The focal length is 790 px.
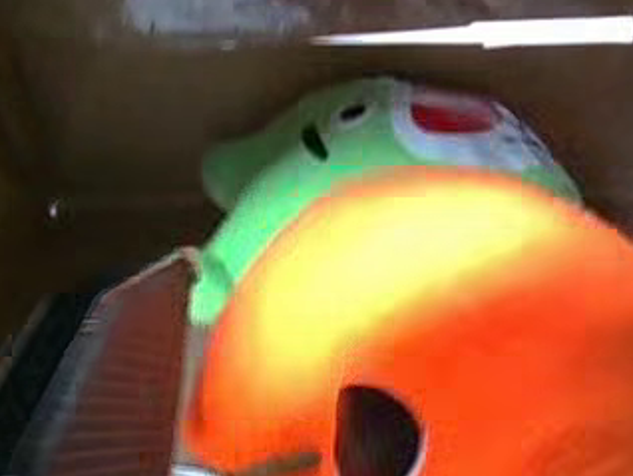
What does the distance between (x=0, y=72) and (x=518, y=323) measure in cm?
19.0

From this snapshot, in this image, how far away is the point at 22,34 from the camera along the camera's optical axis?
0.763 ft

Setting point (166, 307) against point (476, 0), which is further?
point (476, 0)

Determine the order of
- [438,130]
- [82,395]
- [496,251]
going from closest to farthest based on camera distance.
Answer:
[82,395], [496,251], [438,130]

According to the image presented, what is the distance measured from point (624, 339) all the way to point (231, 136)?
162mm

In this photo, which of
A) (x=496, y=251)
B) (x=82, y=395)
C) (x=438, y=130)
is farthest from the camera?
(x=438, y=130)

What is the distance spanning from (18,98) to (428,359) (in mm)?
181

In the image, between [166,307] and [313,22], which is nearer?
[166,307]

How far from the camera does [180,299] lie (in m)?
0.119

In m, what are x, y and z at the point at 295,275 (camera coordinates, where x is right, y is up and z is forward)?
(-0.003, -0.005, 0.120)

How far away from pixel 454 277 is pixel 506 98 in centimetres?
13.7

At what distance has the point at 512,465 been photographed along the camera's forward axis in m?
0.092

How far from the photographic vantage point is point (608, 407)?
93 millimetres

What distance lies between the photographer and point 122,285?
96 millimetres

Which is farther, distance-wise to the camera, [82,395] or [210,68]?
[210,68]

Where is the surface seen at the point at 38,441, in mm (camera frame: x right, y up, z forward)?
(-23, -17, 70)

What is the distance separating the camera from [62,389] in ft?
0.244

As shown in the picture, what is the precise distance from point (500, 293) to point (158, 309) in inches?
1.76

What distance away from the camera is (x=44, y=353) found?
0.261 feet

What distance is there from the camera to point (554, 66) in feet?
0.738

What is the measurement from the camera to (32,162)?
250mm

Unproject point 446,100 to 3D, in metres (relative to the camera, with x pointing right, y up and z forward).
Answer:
(0.031, 0.034, 0.190)

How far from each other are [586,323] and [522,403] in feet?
0.044
